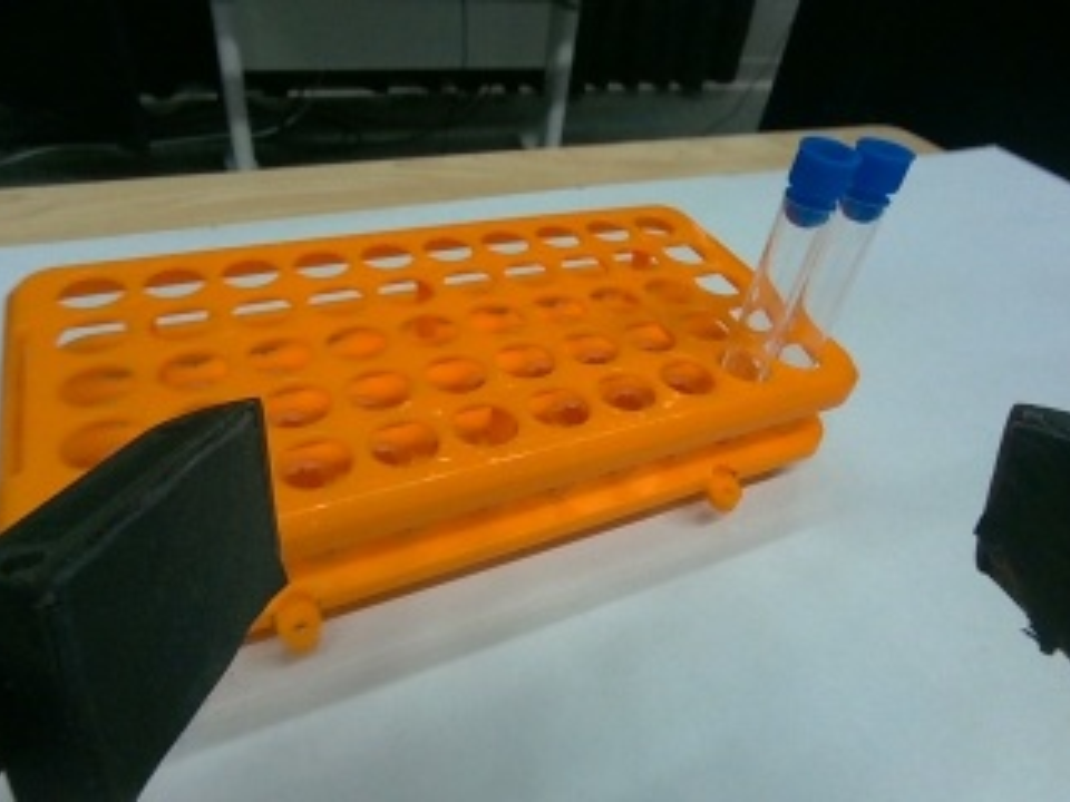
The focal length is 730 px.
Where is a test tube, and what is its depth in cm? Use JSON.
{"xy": [827, 158], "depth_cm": 18.4}
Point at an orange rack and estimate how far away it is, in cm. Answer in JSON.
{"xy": [476, 359], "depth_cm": 21.7}
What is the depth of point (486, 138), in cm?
200.6
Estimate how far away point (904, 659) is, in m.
0.217
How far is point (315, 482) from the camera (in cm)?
17.8
